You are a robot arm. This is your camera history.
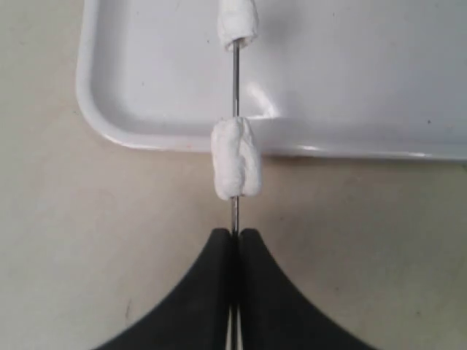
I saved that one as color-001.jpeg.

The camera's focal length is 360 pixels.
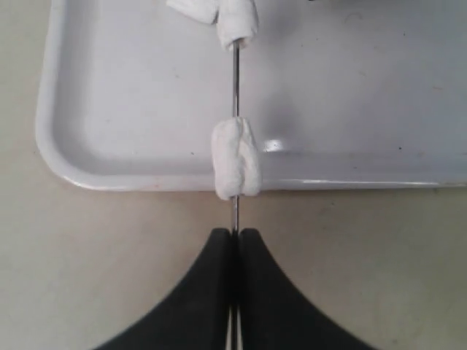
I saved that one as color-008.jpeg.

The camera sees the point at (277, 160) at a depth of 17.3 cm.
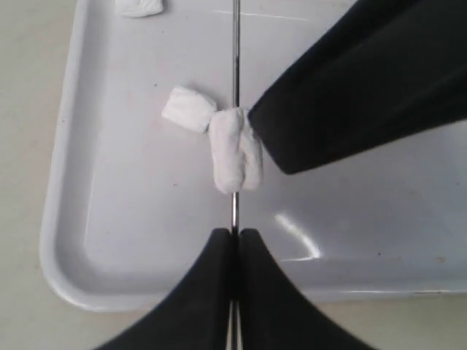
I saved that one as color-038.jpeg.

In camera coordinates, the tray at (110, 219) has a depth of 17.7 cm.
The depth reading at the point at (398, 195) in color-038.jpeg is 21.4 cm.
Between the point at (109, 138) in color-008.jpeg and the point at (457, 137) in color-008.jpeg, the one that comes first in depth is the point at (109, 138) in color-008.jpeg.
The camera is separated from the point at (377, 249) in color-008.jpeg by 17.1 cm.
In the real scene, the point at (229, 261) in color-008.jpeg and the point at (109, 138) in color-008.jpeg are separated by 9.5 cm, point to point.
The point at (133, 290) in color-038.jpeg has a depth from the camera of 16.5 cm.
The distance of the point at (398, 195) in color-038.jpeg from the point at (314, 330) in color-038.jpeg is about 17.1 cm.
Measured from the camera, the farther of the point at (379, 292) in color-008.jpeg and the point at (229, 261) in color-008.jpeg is the point at (379, 292) in color-008.jpeg.
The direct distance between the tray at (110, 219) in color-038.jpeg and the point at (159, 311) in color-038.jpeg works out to 11.6 cm.
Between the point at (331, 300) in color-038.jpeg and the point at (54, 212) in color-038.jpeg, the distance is 13.9 cm.
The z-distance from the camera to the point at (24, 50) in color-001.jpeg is 17.3 cm.
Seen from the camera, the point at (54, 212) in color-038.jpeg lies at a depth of 16.5 cm.
